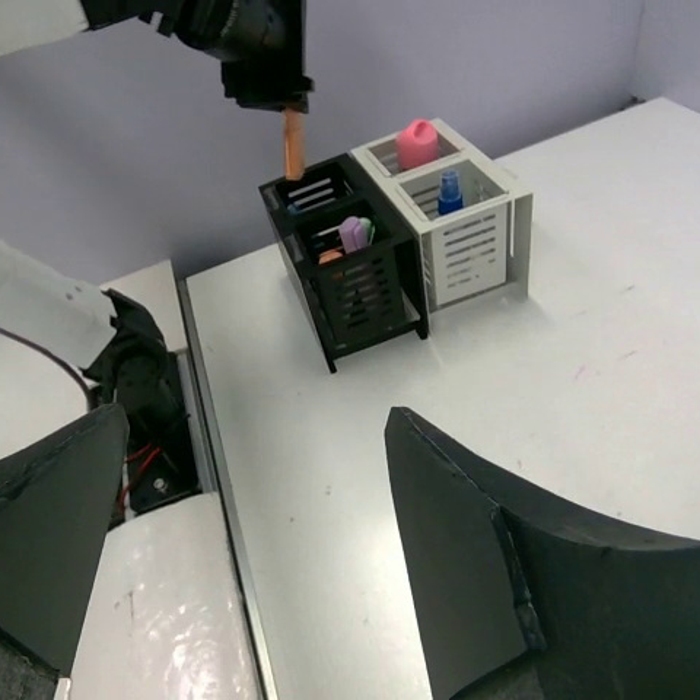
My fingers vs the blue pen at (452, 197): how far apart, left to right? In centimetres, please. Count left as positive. -16.5
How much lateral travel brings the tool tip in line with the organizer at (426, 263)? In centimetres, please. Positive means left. -14.6
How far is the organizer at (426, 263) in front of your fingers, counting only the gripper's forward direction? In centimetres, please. 32.7
